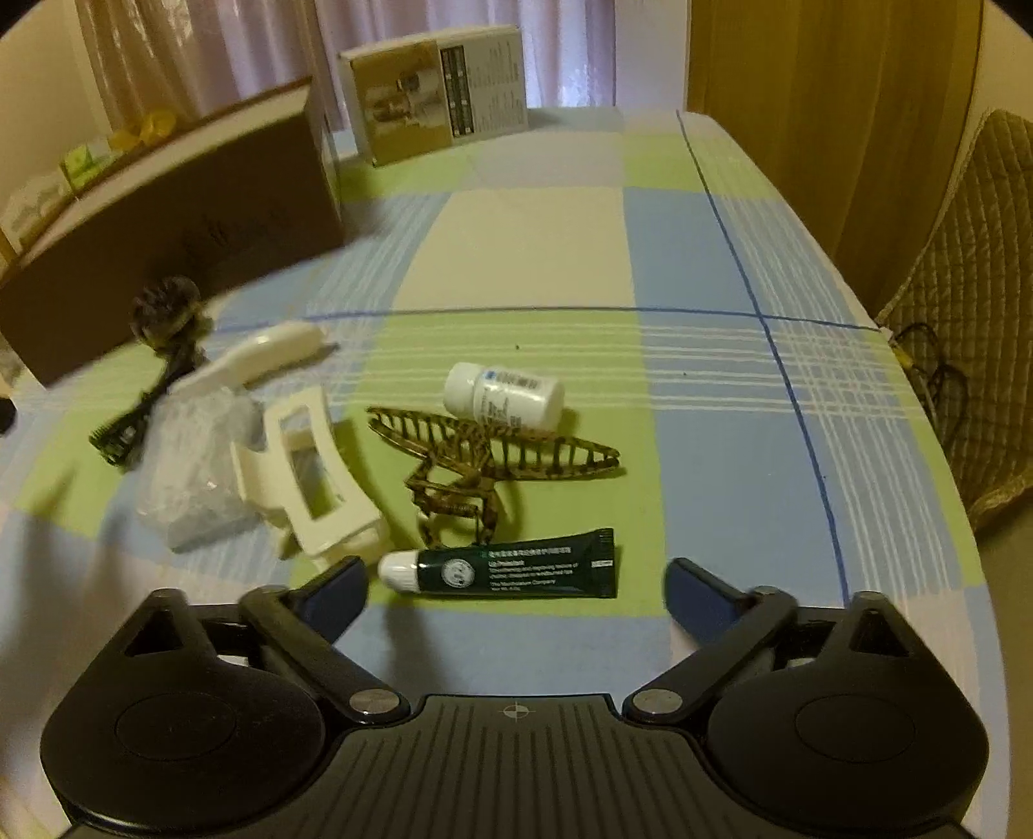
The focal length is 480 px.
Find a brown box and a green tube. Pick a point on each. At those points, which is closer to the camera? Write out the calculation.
Brown box: at (168, 213), depth: about 25.0 cm
Green tube: at (509, 570), depth: about 16.0 cm
Comparison: 16.0 < 25.0
Answer: green tube
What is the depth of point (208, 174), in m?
0.243
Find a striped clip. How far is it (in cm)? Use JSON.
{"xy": [490, 455], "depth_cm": 19.6}
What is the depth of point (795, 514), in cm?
17.6
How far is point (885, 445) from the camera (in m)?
0.189
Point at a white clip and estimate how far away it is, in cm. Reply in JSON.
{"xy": [310, 477], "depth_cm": 19.0}
